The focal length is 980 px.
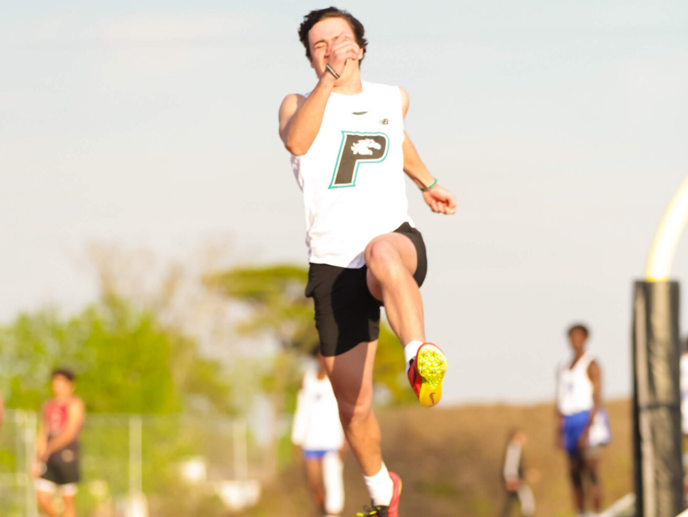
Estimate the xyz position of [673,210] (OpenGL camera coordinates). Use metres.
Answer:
(2.94, 0.43, -8.75)

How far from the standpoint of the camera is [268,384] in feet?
160

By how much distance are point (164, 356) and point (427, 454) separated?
10.9 metres

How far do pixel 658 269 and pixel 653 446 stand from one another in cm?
159

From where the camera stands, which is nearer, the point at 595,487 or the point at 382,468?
the point at 382,468

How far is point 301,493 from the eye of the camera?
80.1 ft

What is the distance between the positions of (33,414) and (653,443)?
14397 millimetres

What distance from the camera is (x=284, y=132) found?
505cm

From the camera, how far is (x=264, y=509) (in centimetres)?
2434

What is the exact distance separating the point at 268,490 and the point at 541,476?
723 cm

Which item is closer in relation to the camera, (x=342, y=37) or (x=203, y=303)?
(x=342, y=37)

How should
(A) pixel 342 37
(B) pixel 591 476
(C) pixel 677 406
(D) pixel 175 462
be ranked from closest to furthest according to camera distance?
1. (A) pixel 342 37
2. (C) pixel 677 406
3. (B) pixel 591 476
4. (D) pixel 175 462

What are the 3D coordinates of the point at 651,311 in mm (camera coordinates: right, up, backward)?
(2771, -475, -8826)

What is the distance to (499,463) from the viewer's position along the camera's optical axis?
23617 millimetres

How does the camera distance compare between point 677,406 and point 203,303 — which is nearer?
point 677,406

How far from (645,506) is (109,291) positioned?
101ft

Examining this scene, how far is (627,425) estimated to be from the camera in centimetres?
2574

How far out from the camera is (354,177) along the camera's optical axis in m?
5.03

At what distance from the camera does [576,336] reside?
11.3 m

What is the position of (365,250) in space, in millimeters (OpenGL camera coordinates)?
(108, 40, -4832)

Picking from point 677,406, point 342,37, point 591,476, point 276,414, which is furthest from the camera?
point 276,414

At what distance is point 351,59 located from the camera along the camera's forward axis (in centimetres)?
495

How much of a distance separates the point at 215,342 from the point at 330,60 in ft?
125
